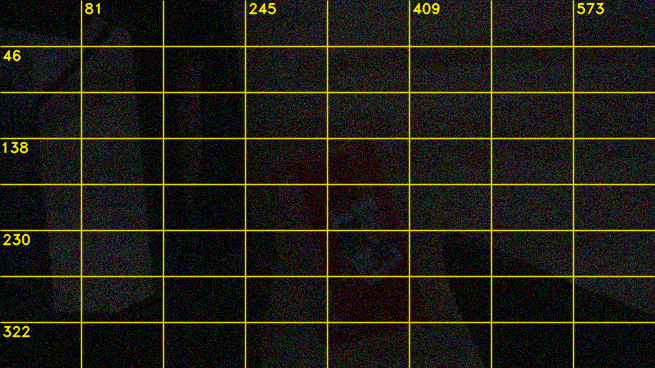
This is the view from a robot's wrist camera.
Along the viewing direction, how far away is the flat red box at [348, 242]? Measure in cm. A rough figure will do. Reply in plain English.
It's roughly 15 cm from the lens.
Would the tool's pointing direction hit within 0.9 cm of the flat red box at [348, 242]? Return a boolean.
false
